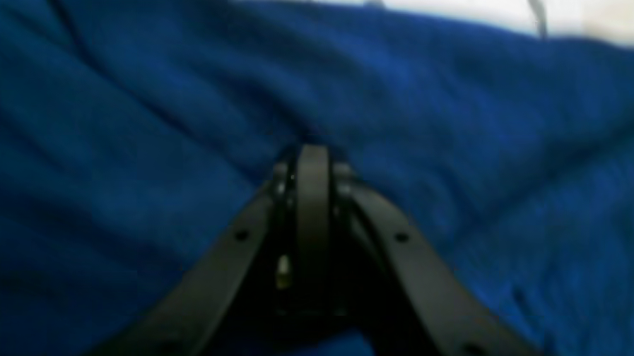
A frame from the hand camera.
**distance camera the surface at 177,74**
Somewhere near 13.0 cm.

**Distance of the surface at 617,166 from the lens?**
About 12.6 cm.

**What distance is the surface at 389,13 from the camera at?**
That's 12.7 cm.

